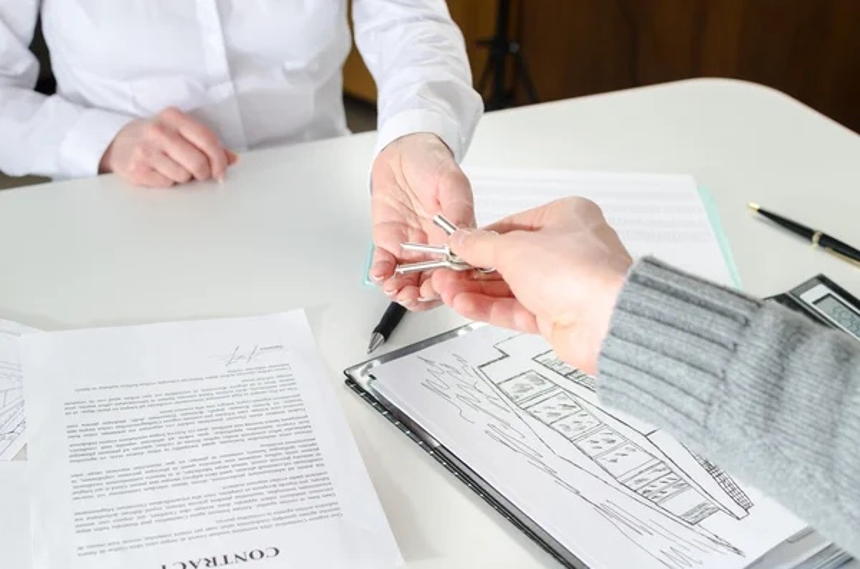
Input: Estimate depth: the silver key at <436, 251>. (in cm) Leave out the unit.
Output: 105.8
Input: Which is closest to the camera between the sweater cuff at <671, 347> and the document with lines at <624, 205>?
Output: sweater cuff
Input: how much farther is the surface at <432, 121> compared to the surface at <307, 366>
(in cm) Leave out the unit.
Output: 20.6
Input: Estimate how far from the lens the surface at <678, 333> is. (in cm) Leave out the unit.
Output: 88.9
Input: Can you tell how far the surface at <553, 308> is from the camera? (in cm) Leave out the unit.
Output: 96.2
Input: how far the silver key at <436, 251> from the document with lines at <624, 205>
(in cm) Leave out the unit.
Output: 25.1
